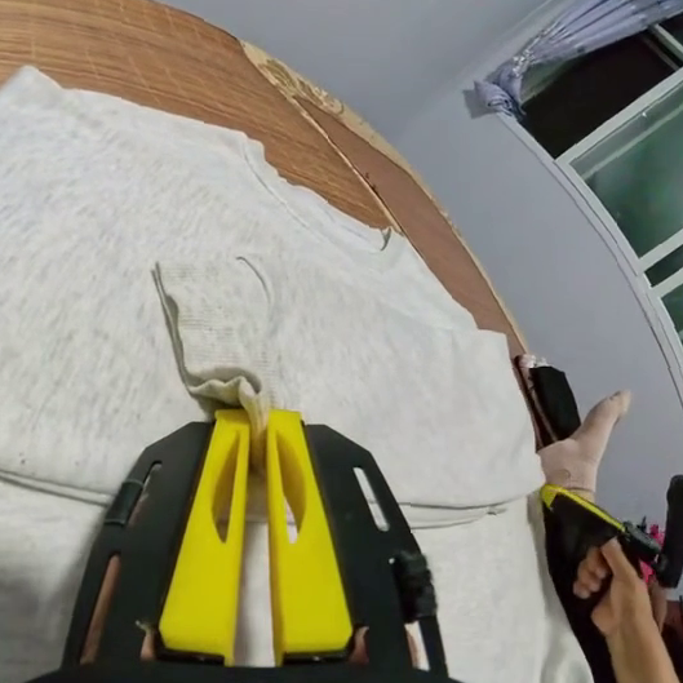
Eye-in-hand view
What's the depth of point <293, 218> in this frame? I need it in m. 0.389 m
Along the viewing direction, how far away is point <141, 270>? I need it in m. 0.187 m
Is the separation between point <502, 502> and the camera under 0.2 m? (Y/N) N
Estimate the camera's range to point <511, 193>. I need it in m. 2.196 m
the camera and point <402, 488> less than 0.62 m apart? (Y/N) Y
Can you tell how far point <25, 653> is from the camera? I need it in m. 0.059 m
Find the depth of point <149, 186>. I need it in m. 0.235 m
